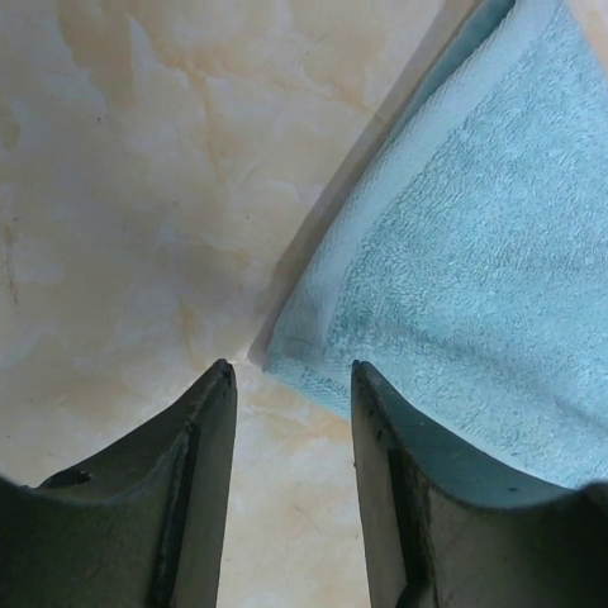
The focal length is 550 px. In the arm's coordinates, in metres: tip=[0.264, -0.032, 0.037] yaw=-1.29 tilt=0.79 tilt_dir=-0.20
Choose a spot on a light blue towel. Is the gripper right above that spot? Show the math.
Light blue towel: at (517, 275)
Where the gripper would land: (262, 354)
Error right in the picture ≈ 0.097 m
Error up in the picture ≈ 0.020 m
Picture right, in the arm's axes = (cos(yaw), sin(yaw)) = (cos(-1.29), sin(-1.29)) = (0.277, -0.961)
Picture up, in the arm's axes = (-sin(yaw), cos(yaw)) = (0.961, 0.277)
Move = error right × picture right + error up × picture up = 0.097 × (0.277, -0.961) + 0.020 × (0.961, 0.277) = (0.046, -0.088) m
Target = tip + move = (0.264, -0.032) + (0.046, -0.088) = (0.310, -0.120) m
Length of the move = √(0.046² + (-0.088)²) = 0.099 m
Lined up (within 0.02 m)? 0.099 ≥ 0.02, so no
